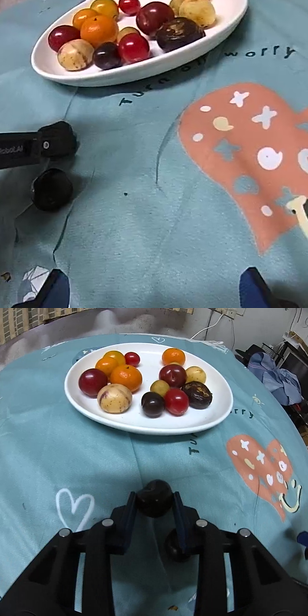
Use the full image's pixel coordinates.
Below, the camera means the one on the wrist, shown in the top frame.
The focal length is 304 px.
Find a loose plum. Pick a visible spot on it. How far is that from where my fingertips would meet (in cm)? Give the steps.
Where the fingertips would meet: at (158, 279), depth: about 12.9 cm
Loose plum: at (52, 188), depth: about 21.0 cm
Forward = object depth - fingertip depth = 21.0 - 12.9 = 8.1 cm
Right of the fingertips: about -7.6 cm
Down from the fingertips: about -4.1 cm
Straight-line distance = sqrt(forward^2 + right^2 + down^2) = sqrt(8.1^2 + (-7.6)^2 + (-4.1)^2) = 11.8 cm
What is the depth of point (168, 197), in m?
0.193
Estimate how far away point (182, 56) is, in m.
0.235
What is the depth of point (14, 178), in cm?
24.8
